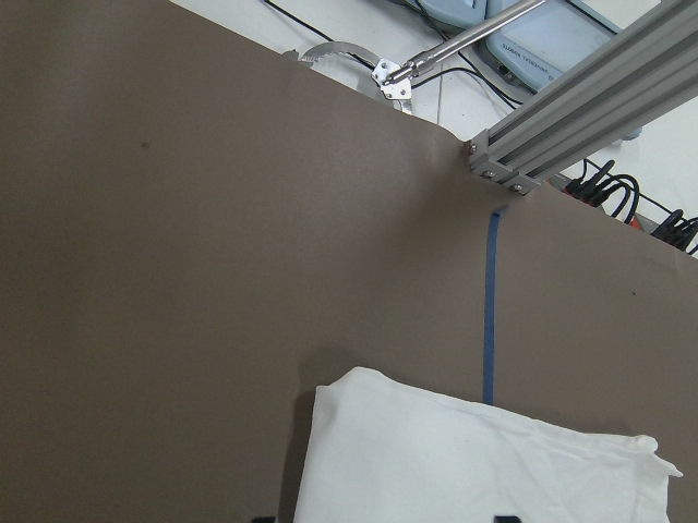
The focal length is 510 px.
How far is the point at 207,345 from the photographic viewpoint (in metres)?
0.291

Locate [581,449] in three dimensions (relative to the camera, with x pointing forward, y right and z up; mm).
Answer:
(401, 184, -147)

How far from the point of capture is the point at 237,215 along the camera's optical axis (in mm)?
325

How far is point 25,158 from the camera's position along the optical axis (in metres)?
0.275

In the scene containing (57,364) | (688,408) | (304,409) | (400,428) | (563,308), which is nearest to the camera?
(57,364)

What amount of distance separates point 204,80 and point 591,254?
0.380 metres

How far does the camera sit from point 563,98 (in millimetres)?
355

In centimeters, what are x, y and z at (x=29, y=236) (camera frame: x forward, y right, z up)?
(26.5, -16.7, 1.4)

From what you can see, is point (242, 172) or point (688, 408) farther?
point (688, 408)

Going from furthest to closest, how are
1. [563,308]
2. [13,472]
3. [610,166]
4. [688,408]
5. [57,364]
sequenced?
[610,166] → [688,408] → [563,308] → [57,364] → [13,472]

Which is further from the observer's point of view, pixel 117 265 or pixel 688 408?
pixel 688 408

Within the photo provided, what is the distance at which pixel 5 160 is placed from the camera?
0.887ft

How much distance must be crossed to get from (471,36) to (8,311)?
0.574 m

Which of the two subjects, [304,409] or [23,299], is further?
[304,409]

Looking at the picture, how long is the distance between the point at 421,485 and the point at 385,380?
7.1 centimetres

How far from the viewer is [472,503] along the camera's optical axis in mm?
341

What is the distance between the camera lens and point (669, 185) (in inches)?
31.31

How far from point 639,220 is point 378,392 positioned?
56.3 cm

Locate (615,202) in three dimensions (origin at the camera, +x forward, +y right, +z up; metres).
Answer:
(0.666, 0.350, 0.082)

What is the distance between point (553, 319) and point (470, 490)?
0.552 feet

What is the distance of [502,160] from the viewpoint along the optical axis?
0.424 meters

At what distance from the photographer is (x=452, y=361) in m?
0.371

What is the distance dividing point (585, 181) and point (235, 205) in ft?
1.575
